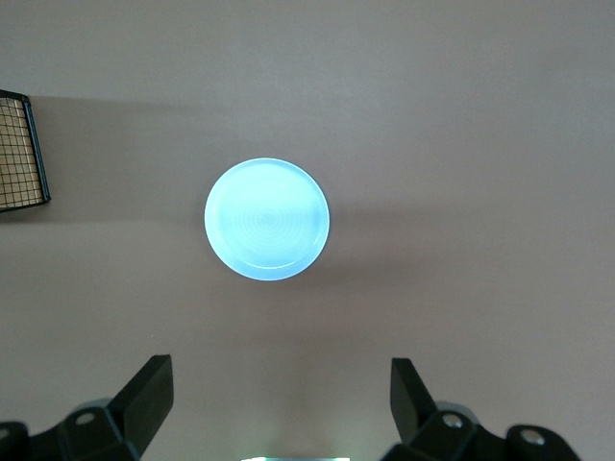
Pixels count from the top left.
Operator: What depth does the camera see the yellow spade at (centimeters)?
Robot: Not in view.
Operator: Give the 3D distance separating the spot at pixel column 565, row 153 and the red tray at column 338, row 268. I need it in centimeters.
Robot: Red tray not visible.
Operator: Where in the image do you see the plate, and how far from the camera (in centimeters)?
Robot: column 267, row 220, 56.7 centimeters
Operator: Range to the spot at pixel column 505, row 271 (centimeters)?
Robot: ~58.0 centimeters.
